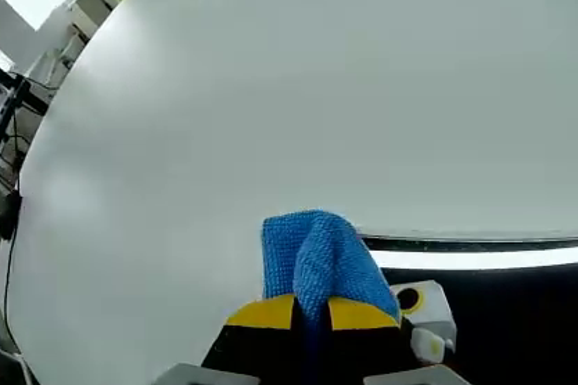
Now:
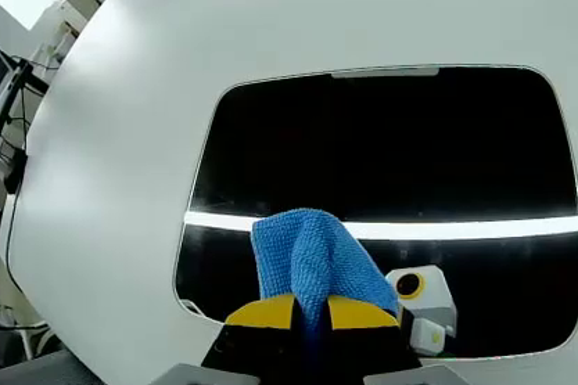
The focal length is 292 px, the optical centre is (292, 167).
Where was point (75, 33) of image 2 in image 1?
[83, 38]
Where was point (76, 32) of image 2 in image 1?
[84, 37]
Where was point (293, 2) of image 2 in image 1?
[382, 88]
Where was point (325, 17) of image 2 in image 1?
[437, 131]
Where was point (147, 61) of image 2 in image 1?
[161, 139]
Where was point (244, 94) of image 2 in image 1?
hidden
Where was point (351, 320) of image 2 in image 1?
on the gripper
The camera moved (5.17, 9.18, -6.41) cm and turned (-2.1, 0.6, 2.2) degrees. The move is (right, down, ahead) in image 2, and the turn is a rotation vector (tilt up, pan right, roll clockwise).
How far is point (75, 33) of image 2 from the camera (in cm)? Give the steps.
Same point in image 1: (83, 38)
Lens distortion: too large to triangulate
Estimated depth ≈ 354.3 cm
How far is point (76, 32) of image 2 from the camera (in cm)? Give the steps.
Same point in image 1: (84, 37)
Lens distortion: too large to triangulate
Estimated depth ≈ 353.8 cm
